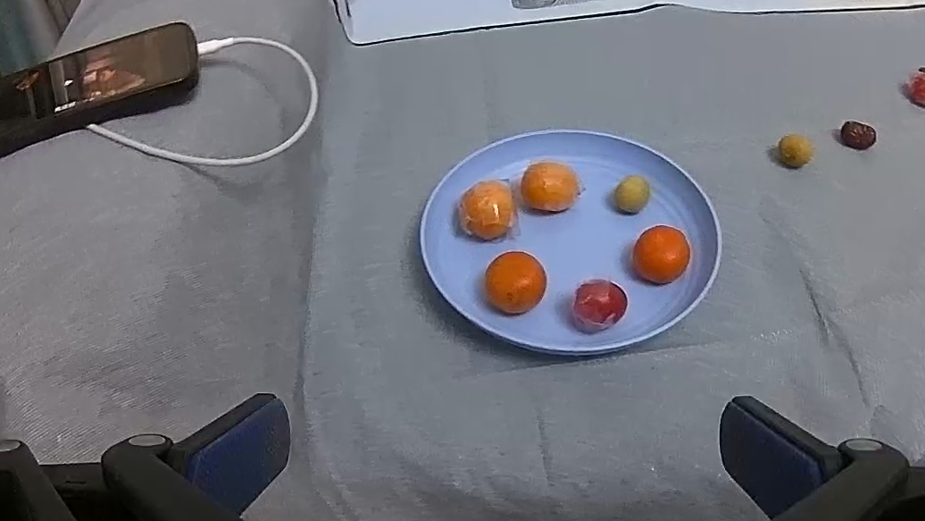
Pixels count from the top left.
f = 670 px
Prompt: Which object has the smaller footprint in reality, the round blue plate @ (672, 181) or the bright orange @ (661, 255)?
Response: The bright orange

Prompt: In the picture, would the yellow-green fruit @ (795, 150) be moved right or left to get to the small green fruit @ (629, 192)?
Response: Left

Prompt: Seen from the wrist camera, is moving the yellow-green fruit @ (795, 150) toward the wrapped red fruit @ (598, 304) a move to the right or to the left?
Response: Left

Prompt: Which 3D move takes the yellow-green fruit @ (795, 150) to the bright orange @ (661, 255), stated as camera left/right, up/down and forward/back distances? Use cm.
Response: Left 13.2 centimetres, down 8.1 centimetres, back 7.8 centimetres

Prompt: Please state how far the bright orange @ (661, 255) has to travel left/right, up/down and forward/back, in directions relative to the camera, to get to the round blue plate @ (672, 181). Use cm.
Response: Right 2.1 centimetres, up 5.2 centimetres, forward 5.2 centimetres

Prompt: To reach the yellow-green fruit @ (795, 150) in this image, which way should the wrapped red fruit @ (598, 304) go vertically?
Response: Up

